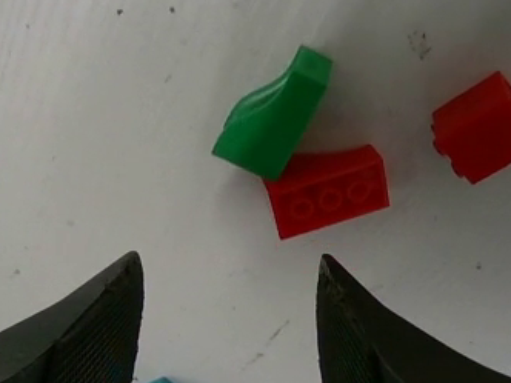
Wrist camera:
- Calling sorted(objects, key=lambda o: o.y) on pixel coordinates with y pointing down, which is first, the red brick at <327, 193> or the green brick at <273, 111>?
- the green brick
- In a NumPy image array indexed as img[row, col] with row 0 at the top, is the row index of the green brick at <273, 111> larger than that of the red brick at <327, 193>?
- no
